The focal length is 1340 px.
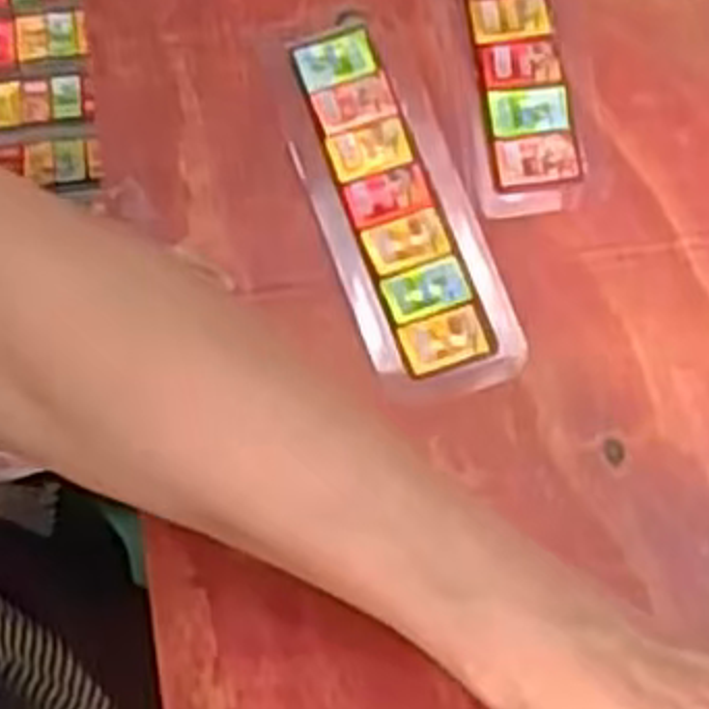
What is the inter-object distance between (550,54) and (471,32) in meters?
0.027

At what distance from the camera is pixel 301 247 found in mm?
436

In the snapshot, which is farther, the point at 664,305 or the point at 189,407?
the point at 664,305

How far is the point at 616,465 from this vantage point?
1.352ft

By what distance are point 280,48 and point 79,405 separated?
16.7 centimetres

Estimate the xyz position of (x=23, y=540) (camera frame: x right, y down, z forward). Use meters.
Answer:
(-0.122, 0.069, 0.499)

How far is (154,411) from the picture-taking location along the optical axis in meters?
0.339

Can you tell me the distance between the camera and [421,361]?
420 mm

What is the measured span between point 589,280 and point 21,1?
18.56 inches

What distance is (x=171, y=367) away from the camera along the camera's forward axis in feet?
1.105

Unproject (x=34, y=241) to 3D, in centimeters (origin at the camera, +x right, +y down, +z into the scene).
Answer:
(-7.8, -2.7, 33.4)

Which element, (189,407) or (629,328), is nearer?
(189,407)

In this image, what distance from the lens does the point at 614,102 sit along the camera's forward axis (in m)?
0.447

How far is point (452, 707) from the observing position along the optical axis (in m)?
0.390

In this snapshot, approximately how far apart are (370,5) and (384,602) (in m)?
0.220

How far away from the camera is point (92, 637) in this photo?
48.6cm

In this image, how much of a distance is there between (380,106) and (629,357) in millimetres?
116

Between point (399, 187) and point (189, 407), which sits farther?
point (399, 187)

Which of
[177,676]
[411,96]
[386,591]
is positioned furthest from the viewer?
[411,96]

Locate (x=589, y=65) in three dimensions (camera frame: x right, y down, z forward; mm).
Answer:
(79, -96, 451)

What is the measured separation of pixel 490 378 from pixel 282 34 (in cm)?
13.8

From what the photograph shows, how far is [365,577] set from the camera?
335 millimetres

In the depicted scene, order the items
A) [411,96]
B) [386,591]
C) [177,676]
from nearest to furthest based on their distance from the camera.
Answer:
1. [386,591]
2. [177,676]
3. [411,96]
